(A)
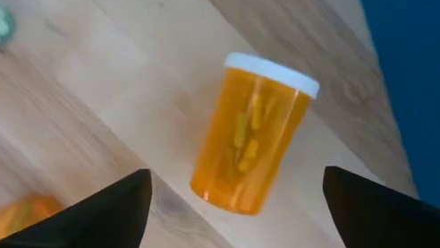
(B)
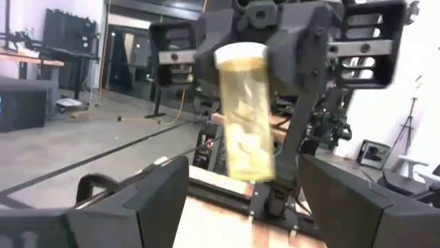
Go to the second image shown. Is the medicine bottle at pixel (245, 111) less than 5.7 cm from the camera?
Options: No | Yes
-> No
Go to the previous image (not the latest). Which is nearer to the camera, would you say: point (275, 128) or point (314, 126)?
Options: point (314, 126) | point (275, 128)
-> point (275, 128)
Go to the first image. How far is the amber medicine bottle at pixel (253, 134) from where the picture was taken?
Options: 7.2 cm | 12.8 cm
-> 12.8 cm
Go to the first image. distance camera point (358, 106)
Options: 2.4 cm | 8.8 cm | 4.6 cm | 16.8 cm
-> 16.8 cm
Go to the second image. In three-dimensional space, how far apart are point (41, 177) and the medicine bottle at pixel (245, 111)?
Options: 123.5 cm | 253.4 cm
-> 253.4 cm
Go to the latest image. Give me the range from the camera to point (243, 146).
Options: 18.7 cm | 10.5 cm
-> 10.5 cm
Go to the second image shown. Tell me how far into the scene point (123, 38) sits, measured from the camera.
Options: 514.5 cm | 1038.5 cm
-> 514.5 cm
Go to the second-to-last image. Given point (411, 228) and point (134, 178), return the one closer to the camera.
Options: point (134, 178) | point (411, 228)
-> point (411, 228)
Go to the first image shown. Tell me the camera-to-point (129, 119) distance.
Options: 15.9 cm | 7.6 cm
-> 15.9 cm
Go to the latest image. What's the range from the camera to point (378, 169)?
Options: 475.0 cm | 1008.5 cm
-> 475.0 cm
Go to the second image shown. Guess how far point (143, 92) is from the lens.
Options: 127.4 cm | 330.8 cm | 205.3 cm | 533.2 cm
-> 533.2 cm
